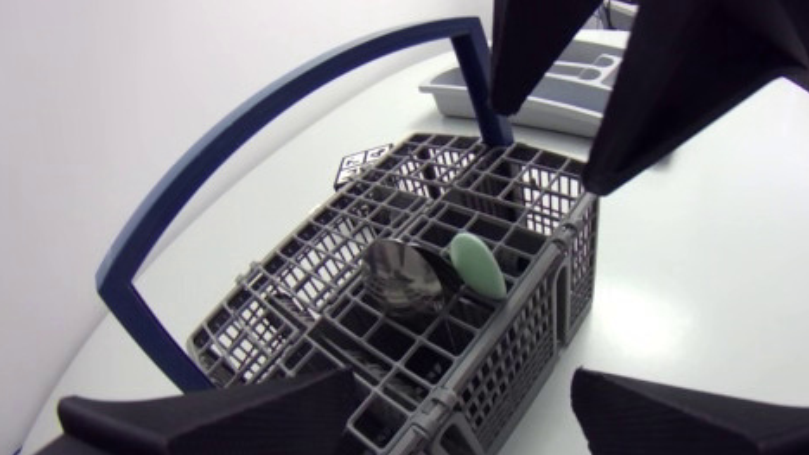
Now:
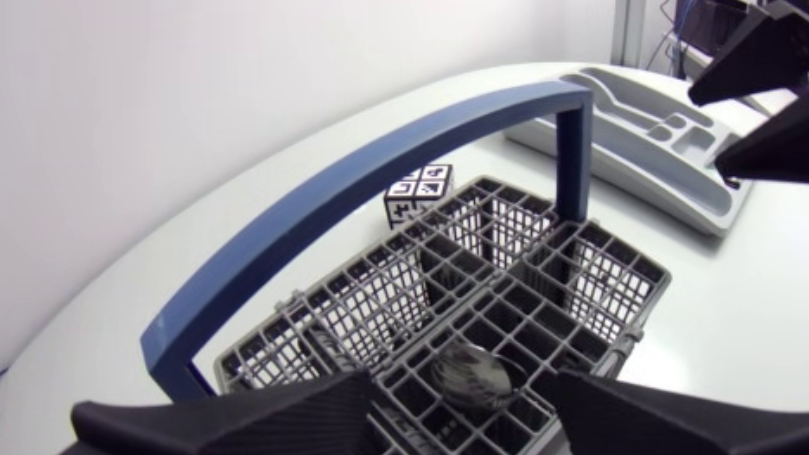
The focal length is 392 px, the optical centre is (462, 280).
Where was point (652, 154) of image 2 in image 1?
[582, 93]
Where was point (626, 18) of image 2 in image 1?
out of view
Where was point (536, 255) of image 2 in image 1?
[467, 179]
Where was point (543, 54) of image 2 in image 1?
hidden
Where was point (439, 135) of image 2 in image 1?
[335, 61]
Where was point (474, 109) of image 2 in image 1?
[366, 41]
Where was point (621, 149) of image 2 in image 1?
[552, 95]
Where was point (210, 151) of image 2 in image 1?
hidden
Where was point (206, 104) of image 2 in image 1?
[157, 145]
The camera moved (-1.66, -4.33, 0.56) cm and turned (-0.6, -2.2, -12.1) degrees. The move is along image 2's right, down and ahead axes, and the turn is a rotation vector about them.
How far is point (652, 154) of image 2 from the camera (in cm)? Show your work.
In image 1: (582, 93)
Lens distortion: too large to triangulate
Depth ~ 44.6 cm
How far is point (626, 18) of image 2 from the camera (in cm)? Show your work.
In image 1: out of view, so can't triangulate
Depth ~ 72.0 cm
